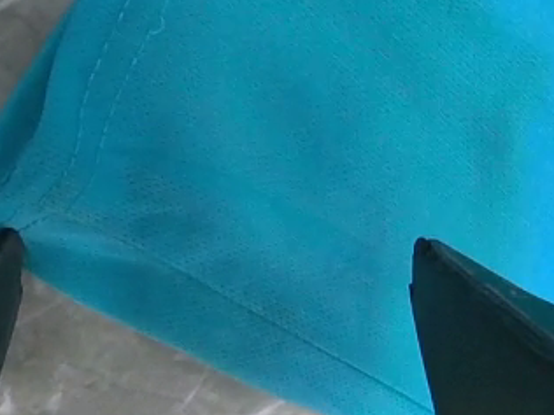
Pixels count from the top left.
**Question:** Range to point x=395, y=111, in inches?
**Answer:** 6.3 in

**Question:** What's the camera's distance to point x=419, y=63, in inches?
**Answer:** 6.1 in

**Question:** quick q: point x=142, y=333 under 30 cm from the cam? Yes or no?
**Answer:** yes

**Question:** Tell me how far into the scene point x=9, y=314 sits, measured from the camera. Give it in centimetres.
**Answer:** 14.1 cm

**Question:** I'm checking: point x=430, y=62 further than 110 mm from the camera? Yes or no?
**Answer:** yes

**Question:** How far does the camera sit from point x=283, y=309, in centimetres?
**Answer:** 17.7 cm

